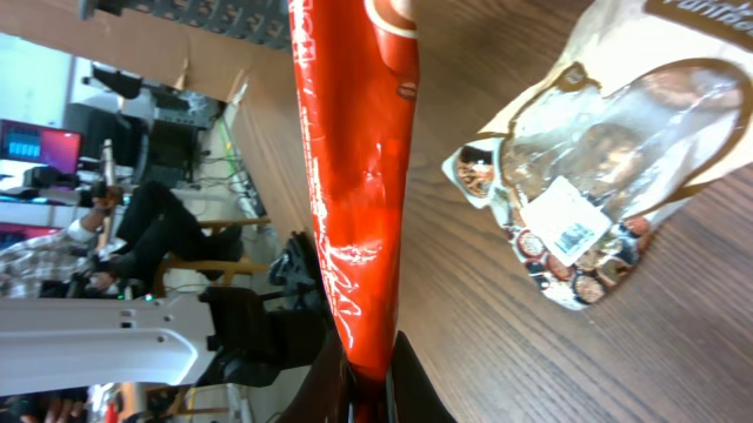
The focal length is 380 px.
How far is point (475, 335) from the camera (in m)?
0.321
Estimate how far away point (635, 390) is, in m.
0.232
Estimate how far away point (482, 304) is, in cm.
31.9
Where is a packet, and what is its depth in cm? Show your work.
Pixel: (618, 136)
Opposite edges: (560, 59), (690, 195)
Apparent size = sqrt((690 - 560)^2 + (195 - 59)^2) = 188 px
Actual size: about 12.6 cm
Distance = focal length * actual size / apparent size = 380 * 12.6 / 188 = 25.5 cm
